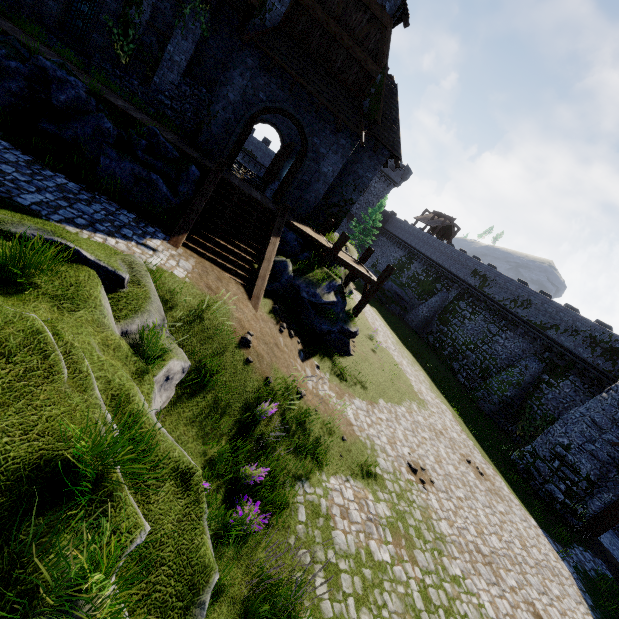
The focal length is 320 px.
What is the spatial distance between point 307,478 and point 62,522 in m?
6.30

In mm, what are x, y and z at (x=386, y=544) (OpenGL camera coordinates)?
(1935, -5883, -8047)

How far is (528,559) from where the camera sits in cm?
1152

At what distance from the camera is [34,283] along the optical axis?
475 cm

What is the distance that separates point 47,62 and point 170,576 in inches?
510

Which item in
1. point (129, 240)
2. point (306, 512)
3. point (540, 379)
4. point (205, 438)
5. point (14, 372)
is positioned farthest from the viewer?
point (540, 379)

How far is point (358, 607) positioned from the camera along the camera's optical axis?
6.31 m

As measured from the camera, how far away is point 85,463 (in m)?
2.97

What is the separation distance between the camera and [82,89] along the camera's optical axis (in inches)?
383

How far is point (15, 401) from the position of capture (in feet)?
10.2

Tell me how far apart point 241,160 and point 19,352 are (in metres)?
52.3

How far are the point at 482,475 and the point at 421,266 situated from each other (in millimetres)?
32504

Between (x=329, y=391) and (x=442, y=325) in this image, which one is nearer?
(x=329, y=391)

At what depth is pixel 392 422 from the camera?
13.8 metres

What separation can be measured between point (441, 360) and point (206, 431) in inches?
1229

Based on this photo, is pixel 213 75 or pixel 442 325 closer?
pixel 213 75

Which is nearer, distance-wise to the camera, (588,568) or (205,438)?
(205,438)

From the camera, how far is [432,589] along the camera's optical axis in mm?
7797

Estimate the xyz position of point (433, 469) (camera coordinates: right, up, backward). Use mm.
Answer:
(4886, -6293, -12613)

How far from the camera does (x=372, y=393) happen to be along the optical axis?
1495 centimetres

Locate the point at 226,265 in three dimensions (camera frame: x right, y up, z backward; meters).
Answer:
(-2.80, 1.48, -10.82)

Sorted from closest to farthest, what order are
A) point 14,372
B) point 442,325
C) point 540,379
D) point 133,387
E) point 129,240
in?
point 14,372, point 133,387, point 129,240, point 540,379, point 442,325

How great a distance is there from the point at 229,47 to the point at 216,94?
3.82 metres
